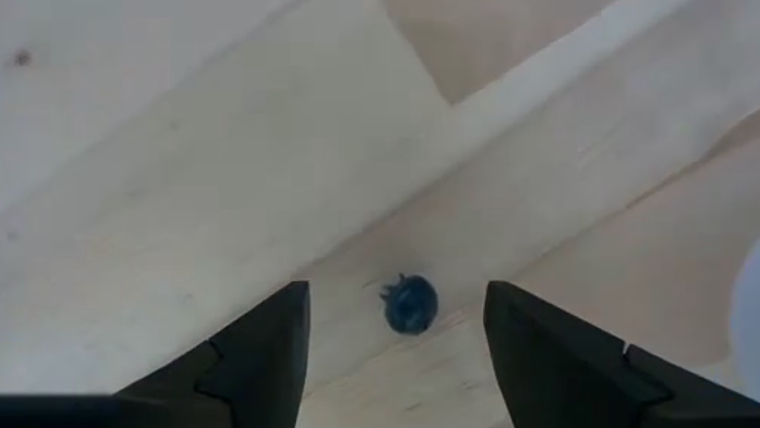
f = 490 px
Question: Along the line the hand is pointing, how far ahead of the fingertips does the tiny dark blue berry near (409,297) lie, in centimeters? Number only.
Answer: 1.8

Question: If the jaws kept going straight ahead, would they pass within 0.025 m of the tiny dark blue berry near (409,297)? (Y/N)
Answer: Y

